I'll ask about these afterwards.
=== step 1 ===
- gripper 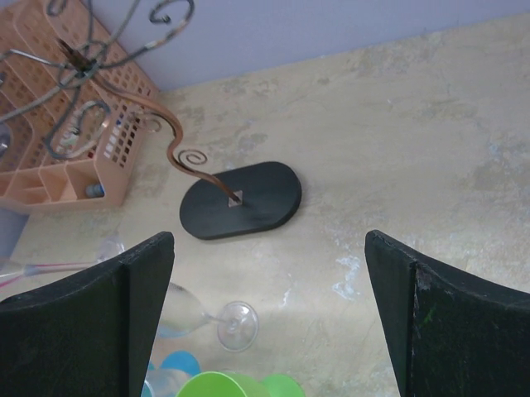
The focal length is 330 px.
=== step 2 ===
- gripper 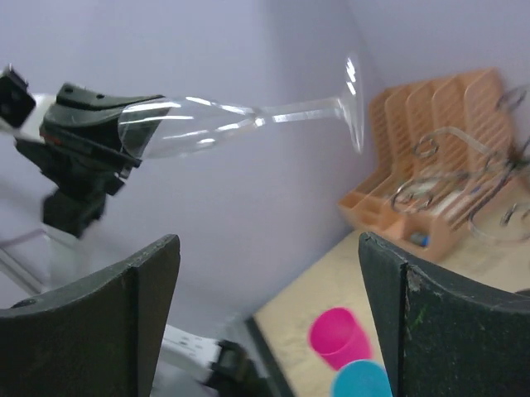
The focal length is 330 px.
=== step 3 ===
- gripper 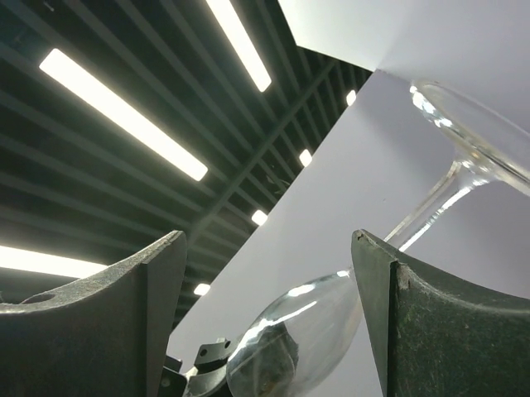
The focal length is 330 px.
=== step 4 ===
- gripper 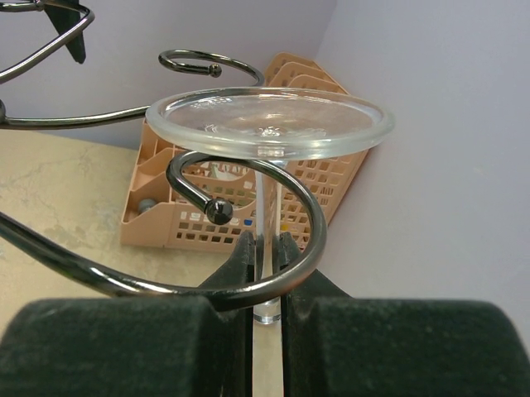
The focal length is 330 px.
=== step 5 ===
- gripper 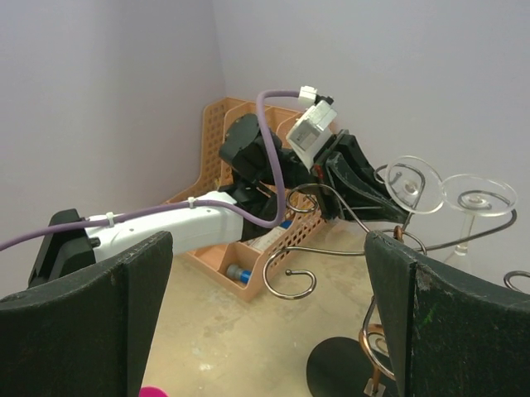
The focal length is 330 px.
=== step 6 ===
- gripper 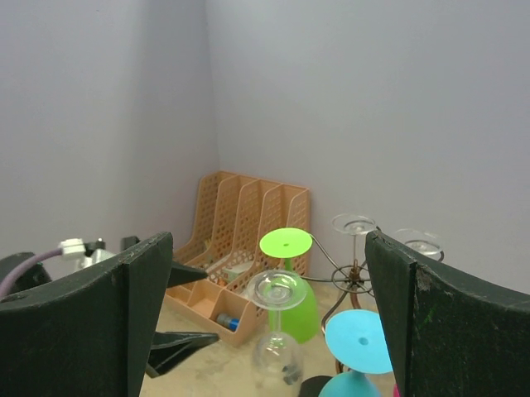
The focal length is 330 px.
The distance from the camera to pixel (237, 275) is 34.0in.
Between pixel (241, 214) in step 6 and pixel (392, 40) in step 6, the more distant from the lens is pixel (241, 214) in step 6.
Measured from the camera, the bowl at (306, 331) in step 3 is 6.7in away.
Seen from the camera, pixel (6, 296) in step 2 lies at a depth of 29.3in.
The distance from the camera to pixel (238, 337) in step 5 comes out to 23.8in.
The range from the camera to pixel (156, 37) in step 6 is 30.2in.
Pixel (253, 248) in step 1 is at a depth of 20.2in.
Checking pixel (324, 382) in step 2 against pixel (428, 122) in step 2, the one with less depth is pixel (324, 382) in step 2.
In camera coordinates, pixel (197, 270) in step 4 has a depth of 19.6in.
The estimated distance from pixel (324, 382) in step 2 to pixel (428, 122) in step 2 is 25.9in.
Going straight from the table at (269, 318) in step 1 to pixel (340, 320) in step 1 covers 3.9in.
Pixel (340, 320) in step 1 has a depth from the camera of 16.6in.
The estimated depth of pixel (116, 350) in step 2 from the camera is 3.5in.
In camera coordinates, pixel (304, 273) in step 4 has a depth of 3.3in.
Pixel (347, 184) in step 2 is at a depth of 38.6in.
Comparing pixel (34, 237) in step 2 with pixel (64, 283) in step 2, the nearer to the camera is pixel (64, 283) in step 2.
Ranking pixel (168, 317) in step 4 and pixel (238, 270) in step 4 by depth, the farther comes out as pixel (238, 270) in step 4.
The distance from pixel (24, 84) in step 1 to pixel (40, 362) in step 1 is 31.9in.
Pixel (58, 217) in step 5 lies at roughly 13.8in from the camera.
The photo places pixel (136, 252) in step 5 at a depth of 4.5in.
